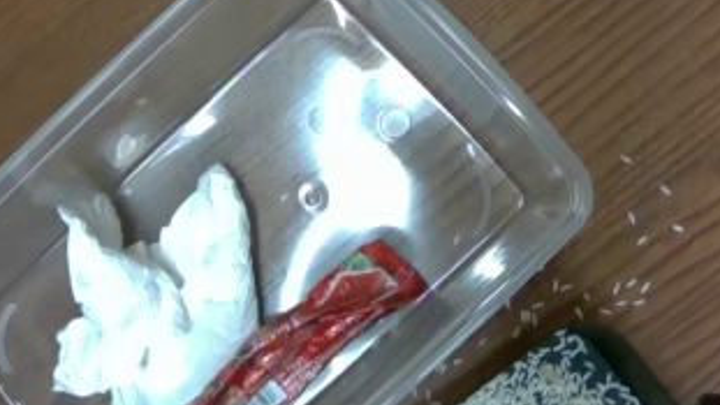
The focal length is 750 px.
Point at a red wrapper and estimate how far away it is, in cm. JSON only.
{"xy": [373, 285], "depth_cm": 38.7}
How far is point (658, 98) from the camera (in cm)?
40.5
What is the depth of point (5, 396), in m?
0.425
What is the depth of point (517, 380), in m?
0.384
